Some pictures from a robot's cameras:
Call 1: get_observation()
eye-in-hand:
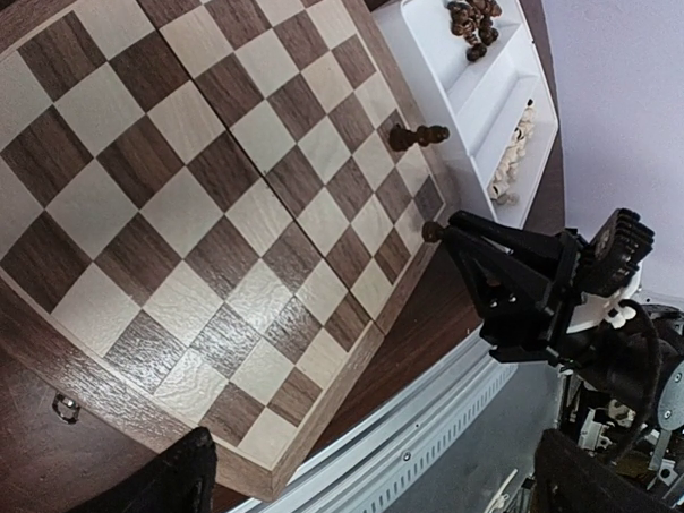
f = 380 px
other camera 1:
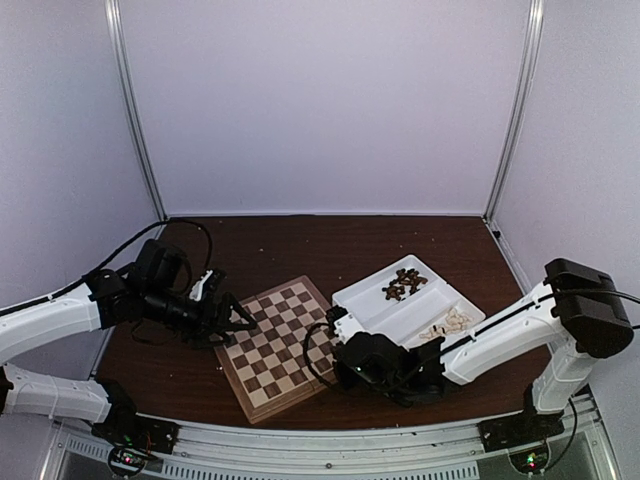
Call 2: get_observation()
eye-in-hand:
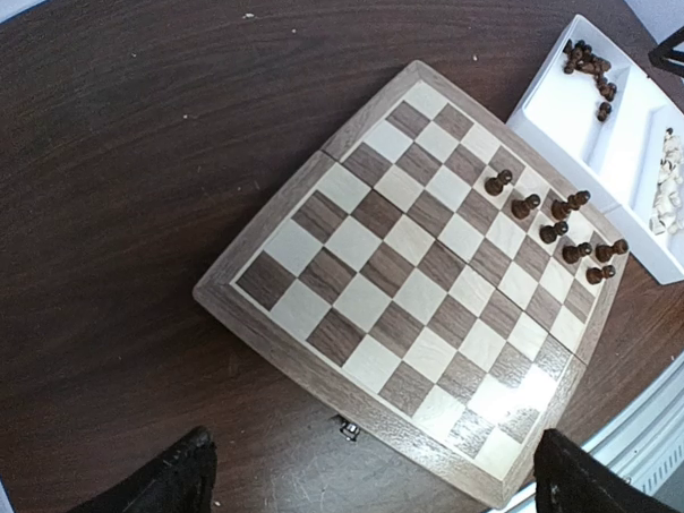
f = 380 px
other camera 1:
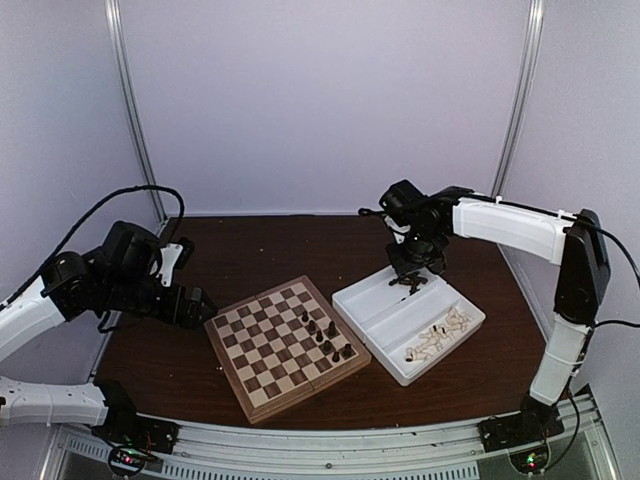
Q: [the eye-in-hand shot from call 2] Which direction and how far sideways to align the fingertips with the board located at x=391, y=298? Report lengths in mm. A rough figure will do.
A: Probably 10 mm to the right.
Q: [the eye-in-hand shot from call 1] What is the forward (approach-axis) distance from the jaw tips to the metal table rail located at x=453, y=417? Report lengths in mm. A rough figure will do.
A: 236 mm or so.
